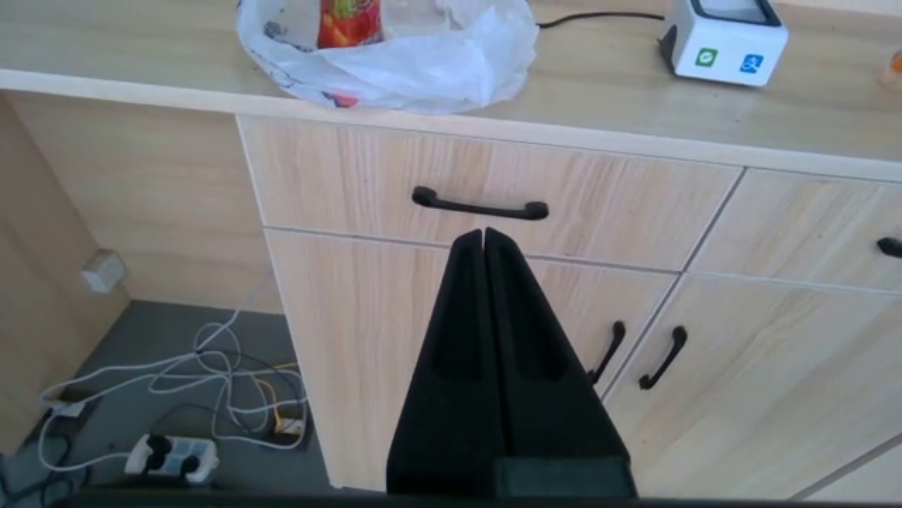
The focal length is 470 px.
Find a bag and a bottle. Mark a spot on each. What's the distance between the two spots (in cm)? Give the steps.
Bag: at (446, 71), depth ≈ 31.4 cm
Bottle: at (355, 27), depth ≈ 38.1 cm
Gap across the image ≈ 9.8 cm
Depth gap = 38.1 - 31.4 = 6.7 cm
Total distance = √(gap across the image² + depth gap²) = √(9.8² + 6.7²) = 11.9 cm
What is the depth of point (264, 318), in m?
1.33
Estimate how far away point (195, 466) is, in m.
1.04
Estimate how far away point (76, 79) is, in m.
0.38
